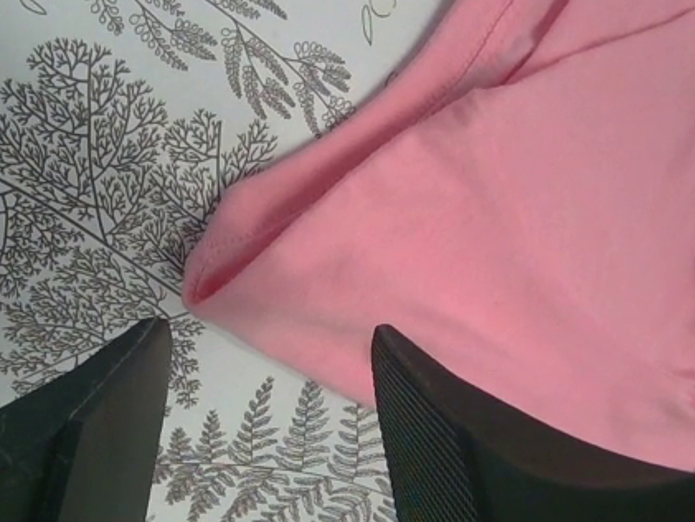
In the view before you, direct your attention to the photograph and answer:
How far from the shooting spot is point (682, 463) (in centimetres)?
32.9

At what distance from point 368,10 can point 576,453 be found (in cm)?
13.4

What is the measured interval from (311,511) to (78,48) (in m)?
0.179

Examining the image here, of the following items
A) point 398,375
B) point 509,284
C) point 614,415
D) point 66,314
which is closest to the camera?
point 398,375

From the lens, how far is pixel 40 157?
0.150 meters

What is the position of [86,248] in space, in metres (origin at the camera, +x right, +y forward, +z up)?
(-0.069, 0.164, 0.003)

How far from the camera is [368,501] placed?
0.254 meters

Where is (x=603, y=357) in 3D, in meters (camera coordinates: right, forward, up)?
(0.100, 0.268, -0.038)

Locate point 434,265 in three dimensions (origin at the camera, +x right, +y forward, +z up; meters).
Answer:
(0.027, 0.211, -0.001)

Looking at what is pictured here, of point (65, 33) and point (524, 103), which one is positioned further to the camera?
point (524, 103)

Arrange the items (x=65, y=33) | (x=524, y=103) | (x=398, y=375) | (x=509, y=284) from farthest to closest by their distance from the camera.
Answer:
(x=509, y=284), (x=524, y=103), (x=65, y=33), (x=398, y=375)

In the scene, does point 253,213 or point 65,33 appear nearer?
point 65,33

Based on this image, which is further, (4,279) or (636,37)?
(636,37)

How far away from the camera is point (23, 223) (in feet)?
0.505

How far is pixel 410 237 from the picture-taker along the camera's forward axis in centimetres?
20.1

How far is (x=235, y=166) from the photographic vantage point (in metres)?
0.175

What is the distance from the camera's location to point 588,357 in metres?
0.264

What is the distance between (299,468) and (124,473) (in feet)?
0.436

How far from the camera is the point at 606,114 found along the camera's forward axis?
22.0 centimetres

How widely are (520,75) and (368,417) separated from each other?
0.125 metres

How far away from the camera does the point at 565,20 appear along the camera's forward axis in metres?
0.202

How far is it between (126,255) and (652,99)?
181 millimetres

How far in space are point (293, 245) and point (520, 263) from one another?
85 mm
